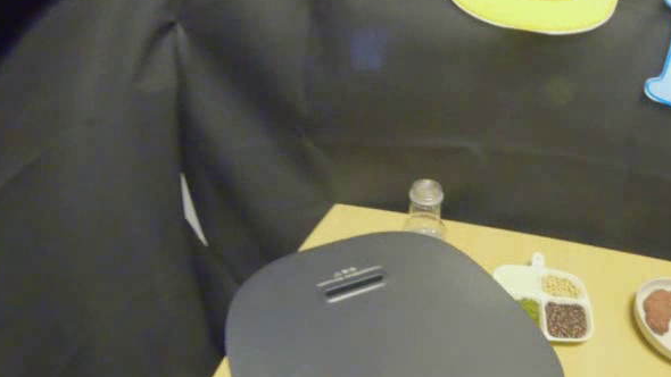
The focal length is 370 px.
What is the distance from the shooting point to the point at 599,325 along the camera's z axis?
0.414 m

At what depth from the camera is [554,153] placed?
2.016ft

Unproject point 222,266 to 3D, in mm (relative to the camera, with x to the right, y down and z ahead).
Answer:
(-335, 222, 995)

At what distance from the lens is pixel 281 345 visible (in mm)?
245

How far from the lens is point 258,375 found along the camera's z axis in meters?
0.222

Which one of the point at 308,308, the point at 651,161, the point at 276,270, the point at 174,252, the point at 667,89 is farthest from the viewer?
the point at 174,252

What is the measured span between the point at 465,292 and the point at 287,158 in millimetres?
636

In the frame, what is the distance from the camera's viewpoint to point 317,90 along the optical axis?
2.480 feet

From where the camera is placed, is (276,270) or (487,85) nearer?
(276,270)

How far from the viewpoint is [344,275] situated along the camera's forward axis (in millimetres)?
309

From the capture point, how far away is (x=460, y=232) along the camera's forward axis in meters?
0.710

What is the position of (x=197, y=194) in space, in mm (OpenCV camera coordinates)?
(-361, -4, 898)

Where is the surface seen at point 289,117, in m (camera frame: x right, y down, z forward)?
(-0.111, -0.179, 0.799)

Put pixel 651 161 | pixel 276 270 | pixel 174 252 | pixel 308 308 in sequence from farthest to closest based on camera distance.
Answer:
pixel 174 252 → pixel 651 161 → pixel 276 270 → pixel 308 308

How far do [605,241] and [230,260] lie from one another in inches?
38.32

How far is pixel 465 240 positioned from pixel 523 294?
20.3 cm

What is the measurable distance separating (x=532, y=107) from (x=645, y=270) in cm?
45.1

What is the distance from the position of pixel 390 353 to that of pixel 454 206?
0.577m

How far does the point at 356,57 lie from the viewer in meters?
0.694

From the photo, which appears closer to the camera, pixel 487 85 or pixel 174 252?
pixel 487 85

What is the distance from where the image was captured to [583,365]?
352mm

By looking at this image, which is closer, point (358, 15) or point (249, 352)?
point (249, 352)

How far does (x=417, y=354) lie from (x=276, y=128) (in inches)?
26.98
